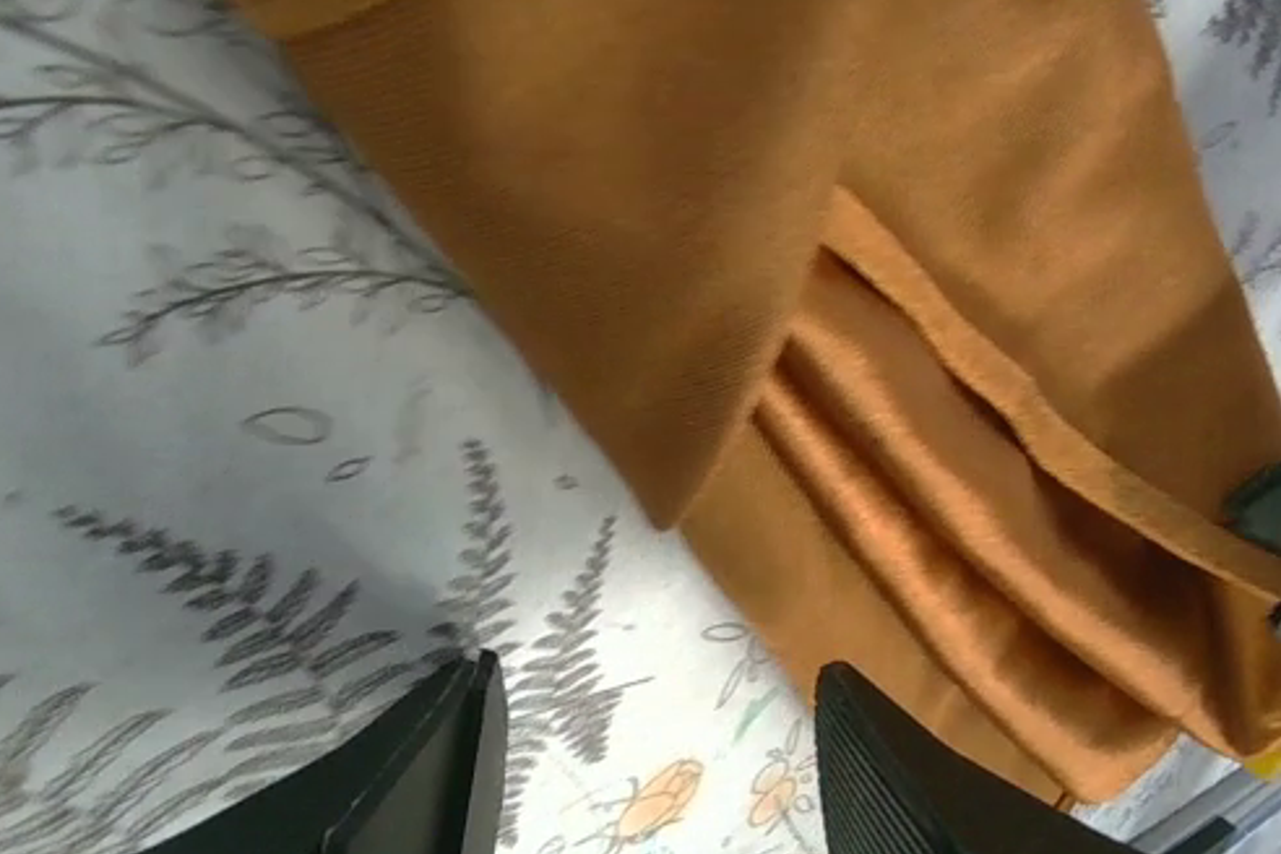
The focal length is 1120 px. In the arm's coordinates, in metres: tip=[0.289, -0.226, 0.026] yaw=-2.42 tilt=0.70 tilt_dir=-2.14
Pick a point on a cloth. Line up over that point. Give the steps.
Cloth: pixel (673, 160)
Going straight down, the gripper lands at: (582, 608)
Offset right in the image ≈ 0.000 m
Offset up in the image ≈ 0.070 m
Image right, in the arm's axes = (cos(yaw), sin(yaw)) = (cos(-2.42), sin(-2.42)) = (-0.751, -0.661)
Image up, in the arm's axes = (-sin(yaw), cos(yaw)) = (0.661, -0.751)
Move = offset right × image right + offset up × image up = 0.000 × (-0.751, -0.661) + 0.070 × (0.661, -0.751) = (0.046, -0.053) m
Goal = tip + move = (0.289, -0.226) + (0.046, -0.053) = (0.335, -0.279) m
Length of the move = √(0.046² + (-0.053)²) = 0.070 m
Already lined up (within 0.02 m)? 0.070 ≥ 0.02, so no
